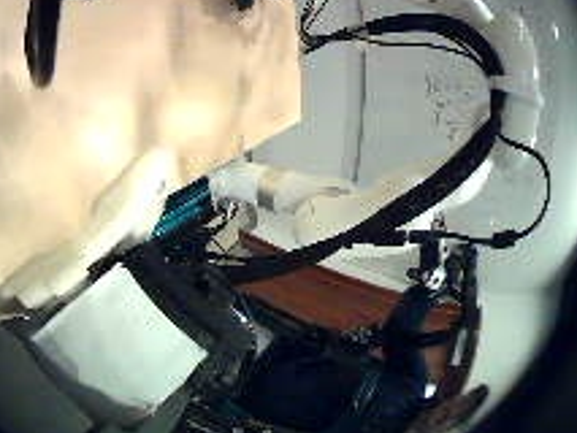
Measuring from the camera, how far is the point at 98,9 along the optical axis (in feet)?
0.278

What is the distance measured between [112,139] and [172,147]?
0.104 m

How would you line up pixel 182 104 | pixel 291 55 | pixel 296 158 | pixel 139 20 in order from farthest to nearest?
pixel 296 158 → pixel 291 55 → pixel 182 104 → pixel 139 20

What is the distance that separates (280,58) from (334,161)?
887 millimetres

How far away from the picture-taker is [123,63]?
15.6 centimetres

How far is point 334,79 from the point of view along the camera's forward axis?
0.970 meters

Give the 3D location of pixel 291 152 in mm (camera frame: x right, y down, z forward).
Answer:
(28, -426, 1383)

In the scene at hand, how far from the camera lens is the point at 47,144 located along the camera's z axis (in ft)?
0.403

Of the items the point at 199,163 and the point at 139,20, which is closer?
the point at 139,20

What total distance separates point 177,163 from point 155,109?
0.105 metres

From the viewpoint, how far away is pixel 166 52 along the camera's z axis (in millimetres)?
200

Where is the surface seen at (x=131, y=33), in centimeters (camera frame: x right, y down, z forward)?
(-20.3, -23.0, 14.1)

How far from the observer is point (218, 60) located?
11.47 inches

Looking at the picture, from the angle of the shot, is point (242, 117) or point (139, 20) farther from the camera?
point (242, 117)

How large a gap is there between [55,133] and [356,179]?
1.387m

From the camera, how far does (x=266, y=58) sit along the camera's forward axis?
415 millimetres

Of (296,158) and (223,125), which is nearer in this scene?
(223,125)

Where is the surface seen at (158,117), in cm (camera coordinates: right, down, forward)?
(-19.5, -14.0, 24.3)

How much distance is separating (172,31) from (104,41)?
0.115 metres

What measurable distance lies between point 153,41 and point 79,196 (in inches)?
9.95

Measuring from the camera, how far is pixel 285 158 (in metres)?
1.431

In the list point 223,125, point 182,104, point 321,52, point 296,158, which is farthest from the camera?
point 296,158

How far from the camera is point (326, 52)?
88.1cm
